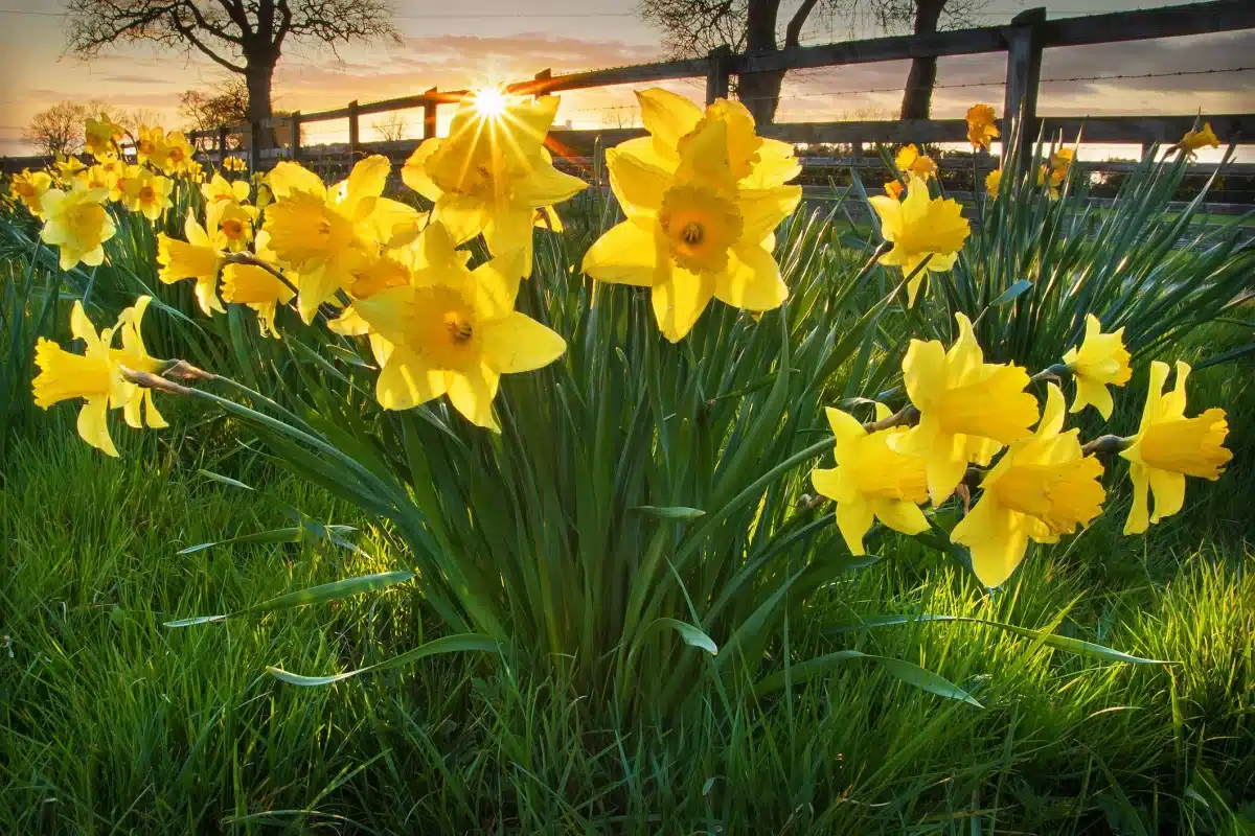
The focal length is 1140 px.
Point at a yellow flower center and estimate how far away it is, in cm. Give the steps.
Position in the image: (699, 227)
Endpoints: (679, 186), (720, 271)
Apparent size = √((720 − 679)² + (271 − 186)²) = 94 px
Real size ≈ 3.8 cm
Distance from the camera = focal length × real size / apparent size = 1140 × 3.8 / 94 = 46.1 cm
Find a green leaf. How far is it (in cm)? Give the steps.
Position in the image: (1009, 628)
Endpoints: (828, 628), (1178, 664)
Apparent size = √((1178 − 828)² + (664 − 628)²) = 352 px
Real size ≈ 18.0 cm
Distance from the camera = focal length × real size / apparent size = 1140 × 18.0 / 352 = 58.3 cm
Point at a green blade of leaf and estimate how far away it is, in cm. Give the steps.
Position in the image: (396, 660)
Endpoints: (276, 678), (495, 641)
Apparent size = √((495 − 276)² + (678 − 641)²) = 222 px
Real size ≈ 11.7 cm
Distance from the camera = focal length × real size / apparent size = 1140 × 11.7 / 222 = 60.1 cm
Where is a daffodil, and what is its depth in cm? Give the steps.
Position in the image: (691, 232)
Endpoints: (611, 187), (786, 287)
Apparent size = √((786 − 611)² + (287 − 187)²) = 202 px
Real size ≈ 8.4 cm
Distance from the camera = focal length × real size / apparent size = 1140 × 8.4 / 202 = 47.4 cm
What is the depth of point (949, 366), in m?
0.449
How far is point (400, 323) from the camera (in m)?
0.480
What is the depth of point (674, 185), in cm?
46.3
